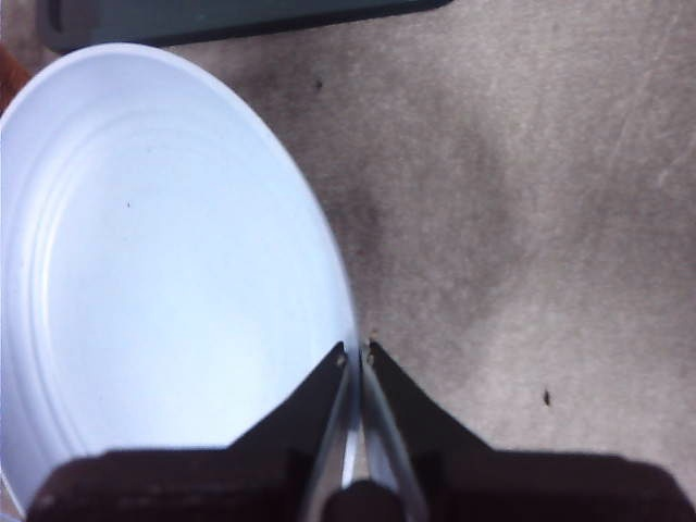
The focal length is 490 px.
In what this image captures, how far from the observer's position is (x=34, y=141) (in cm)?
18.2

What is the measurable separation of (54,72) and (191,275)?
3.14 inches

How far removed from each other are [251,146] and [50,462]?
0.520 ft

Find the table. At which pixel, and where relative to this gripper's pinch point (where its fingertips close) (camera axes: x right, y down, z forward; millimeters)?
(544,216), offset (72, -46, 67)

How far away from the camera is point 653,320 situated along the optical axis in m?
0.175

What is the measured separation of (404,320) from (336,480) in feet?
0.372

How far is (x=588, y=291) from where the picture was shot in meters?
0.183

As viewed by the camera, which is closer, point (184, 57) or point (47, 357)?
point (47, 357)

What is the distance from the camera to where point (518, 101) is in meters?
0.196

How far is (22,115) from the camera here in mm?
173

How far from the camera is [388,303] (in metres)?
0.214

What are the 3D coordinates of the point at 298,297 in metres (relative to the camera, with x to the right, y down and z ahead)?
(-0.018, 0.012, 0.155)

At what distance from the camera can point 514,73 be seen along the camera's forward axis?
19.7 centimetres

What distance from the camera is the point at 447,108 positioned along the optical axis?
20.8cm

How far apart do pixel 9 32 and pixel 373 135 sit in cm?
28.0

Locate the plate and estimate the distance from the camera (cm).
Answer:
[164, 272], 18.5 cm

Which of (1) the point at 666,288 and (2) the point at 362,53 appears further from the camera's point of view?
(2) the point at 362,53

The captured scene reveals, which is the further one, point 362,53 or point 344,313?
point 362,53

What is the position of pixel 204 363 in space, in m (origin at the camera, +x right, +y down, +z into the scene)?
(-0.056, 0.038, 0.181)
